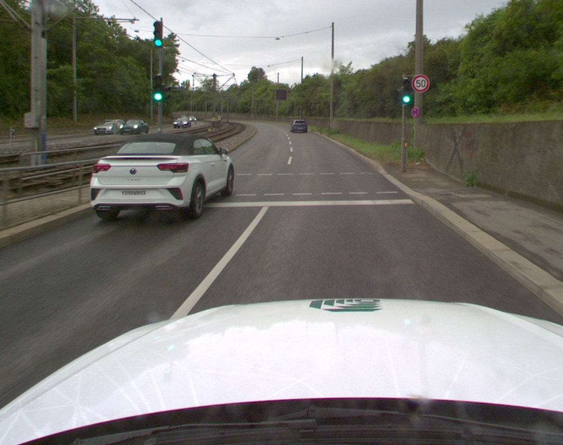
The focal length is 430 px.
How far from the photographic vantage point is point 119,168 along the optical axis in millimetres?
6737

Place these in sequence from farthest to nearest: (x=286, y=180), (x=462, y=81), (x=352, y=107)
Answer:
(x=352, y=107)
(x=462, y=81)
(x=286, y=180)

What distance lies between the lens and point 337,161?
726 inches

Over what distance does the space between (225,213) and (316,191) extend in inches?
129

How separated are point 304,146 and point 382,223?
20.3 metres

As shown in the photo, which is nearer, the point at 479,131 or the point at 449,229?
the point at 449,229

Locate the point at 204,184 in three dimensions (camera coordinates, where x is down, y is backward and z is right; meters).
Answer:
(-0.75, -8.52, -1.40)

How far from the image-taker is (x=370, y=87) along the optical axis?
29.0 meters

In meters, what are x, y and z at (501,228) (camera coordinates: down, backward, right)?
(0.11, -5.99, 3.19)

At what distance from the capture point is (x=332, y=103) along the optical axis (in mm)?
45263

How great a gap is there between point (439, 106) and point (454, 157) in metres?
5.31

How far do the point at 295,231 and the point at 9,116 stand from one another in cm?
3881

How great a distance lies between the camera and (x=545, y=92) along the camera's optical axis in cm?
1047

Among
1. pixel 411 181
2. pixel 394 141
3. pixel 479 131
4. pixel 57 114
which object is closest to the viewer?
pixel 479 131

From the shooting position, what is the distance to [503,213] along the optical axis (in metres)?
6.93

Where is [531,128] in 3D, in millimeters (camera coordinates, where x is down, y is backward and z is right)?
(-1783, -7794, 4975)

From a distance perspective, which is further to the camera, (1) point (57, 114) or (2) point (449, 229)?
(1) point (57, 114)

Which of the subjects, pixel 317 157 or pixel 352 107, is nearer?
pixel 317 157

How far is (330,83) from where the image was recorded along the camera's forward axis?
45551 mm

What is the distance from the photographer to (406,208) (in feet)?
27.5

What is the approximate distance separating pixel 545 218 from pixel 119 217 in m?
6.51

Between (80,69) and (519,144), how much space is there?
50.5 meters

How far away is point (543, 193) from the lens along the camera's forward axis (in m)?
7.32
